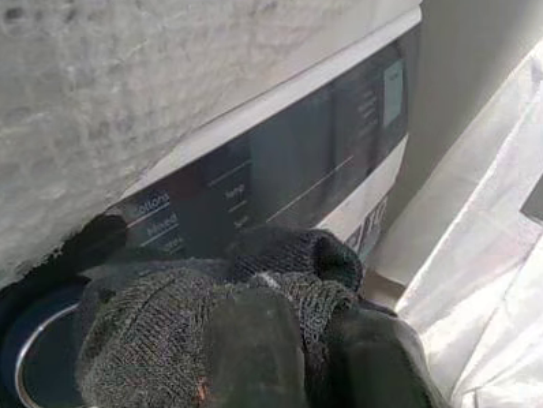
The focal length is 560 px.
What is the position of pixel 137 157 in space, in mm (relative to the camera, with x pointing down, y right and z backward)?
(-14, -40, -165)

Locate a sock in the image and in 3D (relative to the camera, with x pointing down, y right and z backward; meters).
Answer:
[187,315], at (0.020, -0.015, -0.100)

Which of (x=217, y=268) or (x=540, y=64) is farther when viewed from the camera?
(x=540, y=64)

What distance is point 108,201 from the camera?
16.8 cm

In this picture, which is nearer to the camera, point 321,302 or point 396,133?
point 321,302

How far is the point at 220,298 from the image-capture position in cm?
9.9

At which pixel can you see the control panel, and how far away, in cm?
[231, 208], 26.7 cm

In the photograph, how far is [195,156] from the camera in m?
0.22

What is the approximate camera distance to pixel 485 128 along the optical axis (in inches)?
17.58

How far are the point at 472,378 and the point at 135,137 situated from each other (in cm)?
41.6

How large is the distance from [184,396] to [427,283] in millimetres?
435

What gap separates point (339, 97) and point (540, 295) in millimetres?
274

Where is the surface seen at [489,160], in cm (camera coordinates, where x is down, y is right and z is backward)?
(-3.5, 17.5, -45.4)

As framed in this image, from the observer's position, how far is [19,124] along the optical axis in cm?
11.6

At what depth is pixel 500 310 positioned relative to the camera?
0.47m

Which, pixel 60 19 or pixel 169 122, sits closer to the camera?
pixel 60 19

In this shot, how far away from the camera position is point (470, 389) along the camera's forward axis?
47.2 cm

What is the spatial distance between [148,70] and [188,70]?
0.71 inches

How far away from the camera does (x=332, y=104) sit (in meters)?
0.30
